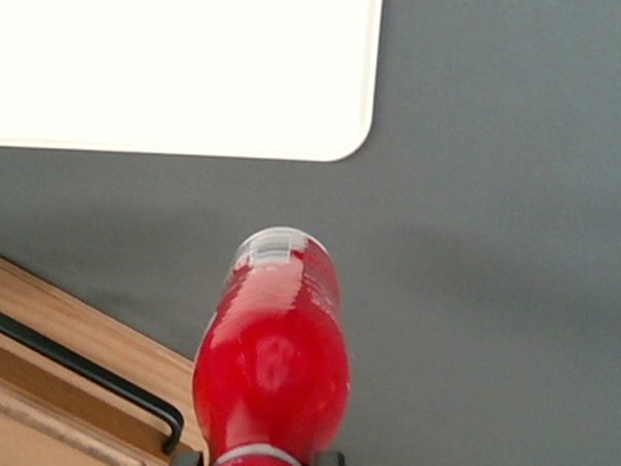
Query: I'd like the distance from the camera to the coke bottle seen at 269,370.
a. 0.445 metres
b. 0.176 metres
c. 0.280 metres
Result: b.
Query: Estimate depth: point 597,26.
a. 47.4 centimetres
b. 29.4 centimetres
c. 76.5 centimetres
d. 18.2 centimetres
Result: a.
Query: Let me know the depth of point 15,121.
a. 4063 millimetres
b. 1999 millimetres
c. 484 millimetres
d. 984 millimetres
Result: c.
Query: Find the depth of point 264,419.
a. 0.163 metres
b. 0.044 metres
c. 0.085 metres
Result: a.
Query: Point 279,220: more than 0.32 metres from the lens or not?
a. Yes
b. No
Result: a.
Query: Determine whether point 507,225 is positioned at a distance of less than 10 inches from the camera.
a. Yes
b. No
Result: b.
